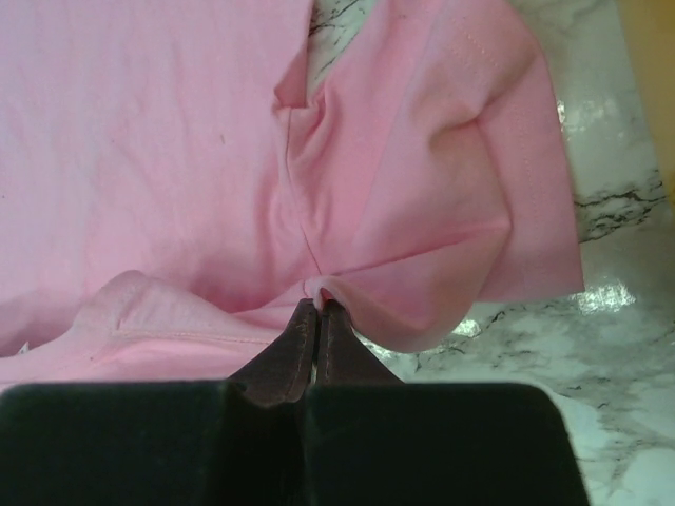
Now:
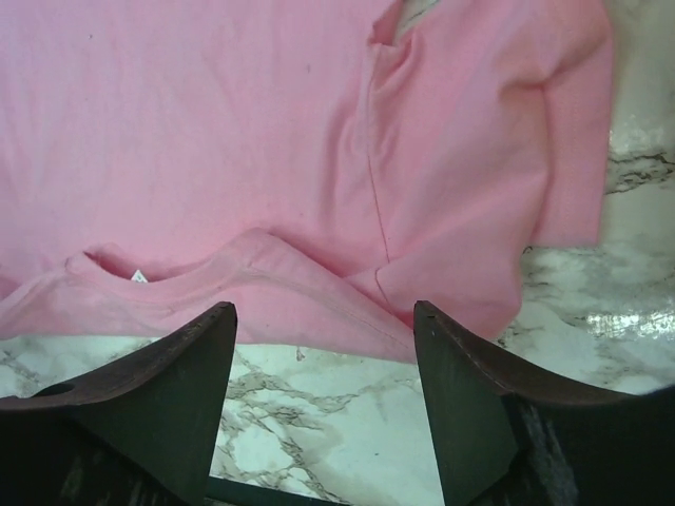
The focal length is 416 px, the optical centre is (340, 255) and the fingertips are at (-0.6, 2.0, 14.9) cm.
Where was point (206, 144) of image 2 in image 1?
[131, 232]
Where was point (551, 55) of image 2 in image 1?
[476, 89]
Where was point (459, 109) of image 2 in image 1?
[389, 167]
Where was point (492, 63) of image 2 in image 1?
[410, 113]
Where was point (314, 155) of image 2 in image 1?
[246, 235]
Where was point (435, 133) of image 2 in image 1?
[371, 195]
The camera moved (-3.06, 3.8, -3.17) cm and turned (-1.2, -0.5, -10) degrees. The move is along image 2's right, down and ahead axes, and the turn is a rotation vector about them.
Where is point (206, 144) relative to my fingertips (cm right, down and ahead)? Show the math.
In image 1: (131, 232)
Lens distortion: small
Without the rotation = (131, 232) rotated by (1.2, 0.5, 10) degrees = (143, 188)
Shift in x = 143 - 206 = -63 px
Pixels from centre = 143 - 340 = -197 px
Depth = (focal length × move right - pixels from centre × move ahead) / shift = (416 × (-3.06) - (-197) × (-3.17)) / (-63) = (-1272.96 - 624.49) / (-63) = -1897.45 / (-63) = 30.1 cm
Right of the camera = (x - centre x) × depth / focal length = (206 - 340) × 30.1 / 416 = -9.7 cm
Down from the camera = (y - centre y) × depth / focal length = (144 - 255) × 30.1 / 416 = -8.0 cm
Offset = (right, down, depth) - fingertips = (-9.7, -8.0, 30.1) - (-0.6, 2.0, 14.9) = (-9.1, -10.0, 15.2) cm
Is that point where the fingertips would close? no
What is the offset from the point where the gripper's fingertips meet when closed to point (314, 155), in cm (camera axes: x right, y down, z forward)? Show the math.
In image 1: (246, 235)
Lens distortion: small
Without the rotation = (246, 235) rotated by (1.2, 0.5, 10) degrees = (255, 211)
Shift in x = 255 - 314 = -59 px
Pixels from centre = 255 - 340 = -85 px
Depth = (focal length × move right - pixels from centre × move ahead) / shift = (416 × (-3.06) - (-85) × (-3.17)) / (-59) = (-1272.96 - 269.45) / (-59) = -1542.41 / (-59) = 26.1 cm
Right of the camera = (x - centre x) × depth / focal length = (314 - 340) × 26.1 / 416 = -1.6 cm
Down from the camera = (y - centre y) × depth / focal length = (155 - 255) × 26.1 / 416 = -6.3 cm
Offset = (right, down, depth) - fingertips = (-1.6, -6.3, 26.1) - (-0.6, 2.0, 14.9) = (-1.0, -8.3, 11.2) cm
Is that point where the fingertips would close? no
